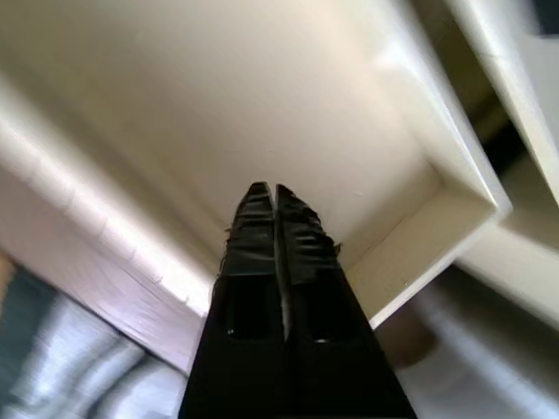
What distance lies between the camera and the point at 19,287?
0.607 meters

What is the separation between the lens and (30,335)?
2.072 feet

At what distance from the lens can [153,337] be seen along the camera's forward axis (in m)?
0.720

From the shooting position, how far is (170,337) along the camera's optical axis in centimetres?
73.5

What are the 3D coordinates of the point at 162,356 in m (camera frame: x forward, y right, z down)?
(0.736, -0.203, 0.252)

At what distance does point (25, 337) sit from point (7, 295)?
2.96 inches

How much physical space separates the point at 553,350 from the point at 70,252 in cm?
73.8

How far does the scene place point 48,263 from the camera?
2.026 feet

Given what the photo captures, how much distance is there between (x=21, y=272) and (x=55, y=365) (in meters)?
0.167

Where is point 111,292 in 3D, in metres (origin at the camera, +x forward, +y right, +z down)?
(0.669, -0.266, 0.131)

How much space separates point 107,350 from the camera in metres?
0.691

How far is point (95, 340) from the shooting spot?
67.8 centimetres

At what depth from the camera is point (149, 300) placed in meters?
0.699

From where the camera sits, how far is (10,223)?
1.904 ft

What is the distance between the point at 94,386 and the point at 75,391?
0.030 metres

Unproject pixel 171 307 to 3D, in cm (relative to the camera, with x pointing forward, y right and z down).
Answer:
(71.9, -18.1, 16.2)
